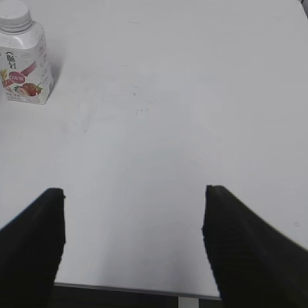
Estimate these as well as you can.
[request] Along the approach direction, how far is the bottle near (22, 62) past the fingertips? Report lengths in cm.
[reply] 30.0 cm forward.
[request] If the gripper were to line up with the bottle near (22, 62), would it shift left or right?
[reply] Hmm, left.
